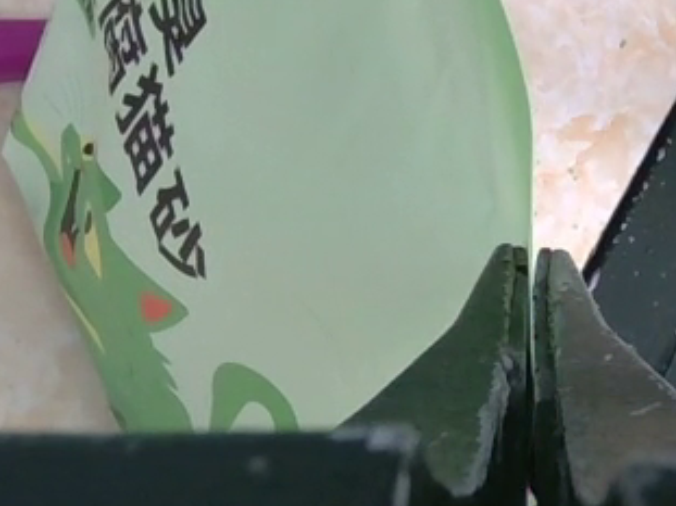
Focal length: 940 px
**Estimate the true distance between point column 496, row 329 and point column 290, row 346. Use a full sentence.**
distance from point column 496, row 329 to point column 290, row 346 is roughly 10.6cm

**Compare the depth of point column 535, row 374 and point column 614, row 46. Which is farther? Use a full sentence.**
Between point column 535, row 374 and point column 614, row 46, the more distant from the lens is point column 614, row 46.

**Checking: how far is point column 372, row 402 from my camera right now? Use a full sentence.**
From where the picture was taken, point column 372, row 402 is about 8.9cm away.

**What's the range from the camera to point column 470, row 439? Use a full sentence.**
Measured from the camera, point column 470, row 439 is 7.7cm away.

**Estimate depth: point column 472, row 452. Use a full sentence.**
The camera sees point column 472, row 452 at a depth of 7.4cm.

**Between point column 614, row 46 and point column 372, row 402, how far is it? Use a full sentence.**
In the real scene, point column 372, row 402 and point column 614, row 46 are separated by 49.4cm, point to point.

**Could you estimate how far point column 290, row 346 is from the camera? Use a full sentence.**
In this image, the depth of point column 290, row 346 is roughly 20.9cm.

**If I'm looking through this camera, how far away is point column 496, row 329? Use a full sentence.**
The distance between the lens and point column 496, row 329 is 10.7cm.

